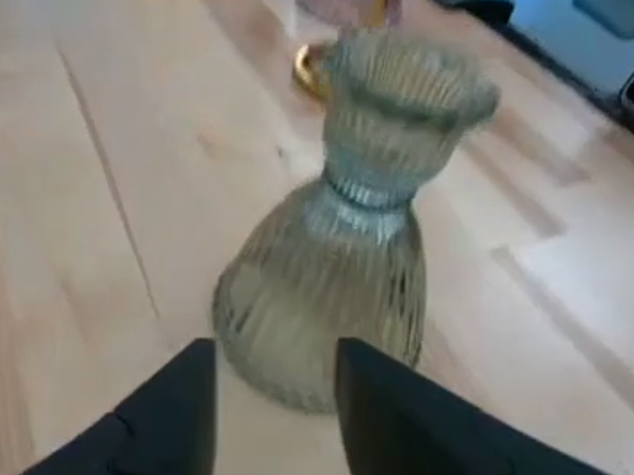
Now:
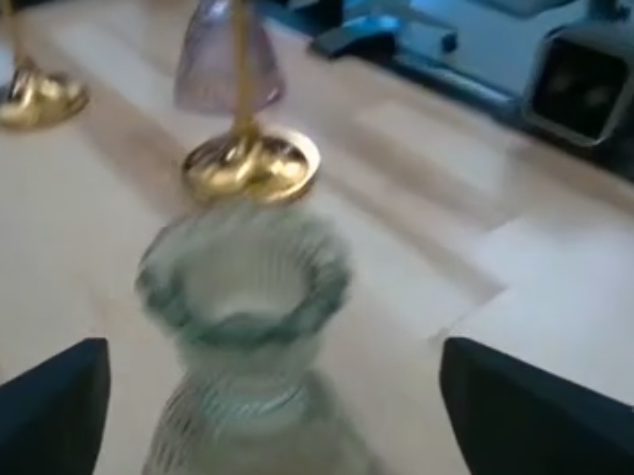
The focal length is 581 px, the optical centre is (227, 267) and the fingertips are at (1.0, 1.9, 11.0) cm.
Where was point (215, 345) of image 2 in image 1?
[385, 115]
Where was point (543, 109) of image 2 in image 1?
out of view
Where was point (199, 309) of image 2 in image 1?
[381, 85]
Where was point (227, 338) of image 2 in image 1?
[398, 112]
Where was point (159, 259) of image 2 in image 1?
[361, 47]
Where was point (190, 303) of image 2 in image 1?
[377, 78]
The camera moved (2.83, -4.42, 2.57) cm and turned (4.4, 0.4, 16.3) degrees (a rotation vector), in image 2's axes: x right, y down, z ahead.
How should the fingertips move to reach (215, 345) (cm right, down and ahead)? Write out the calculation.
Match in image 1: (385, 115)
Lens distortion: small
Corrected for the turn = (385, 115) rotated by (-4.4, -0.4, -16.3) degrees = (336, 125)
Disparity in y = 125 - 345 = -220 px
Pixels from centre = 125 - 267 = -142 px
Depth = (focal length * move down - pixels from centre * move ahead) / disparity = (581 * (-4.42) - (-142) * 2.57) / (-220) = (-2568.02 - (-364.94)) / (-220) = -2203.08 / (-220) = 10.0 cm
Right of the camera = (x - centre x) * depth / focal length = (215 - 227) * 10.0 / 581 = -0.2 cm
Down from the camera = (y - centre y) * depth / focal length = (345 - 267) * 10.0 / 581 = 1.3 cm
Offset = (right, down, depth) - fingertips = (-0.2, 1.3, 10.0) - (1.0, 1.9, 11.0) = (-1.2, -0.6, -1.0) cm
Between the fingers? yes
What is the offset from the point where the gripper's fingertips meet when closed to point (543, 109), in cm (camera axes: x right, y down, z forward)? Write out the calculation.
Match in image 1: out of view, so can't triangulate
Depth ~ 28.4 cm
Right of the camera ~ 15.7 cm
Down from the camera ~ -7.8 cm
Offset = (right, down, depth) - fingertips = (15.7, -7.8, 28.4) - (1.0, 1.9, 11.0) = (14.7, -9.7, 17.4) cm
Between the fingers? no
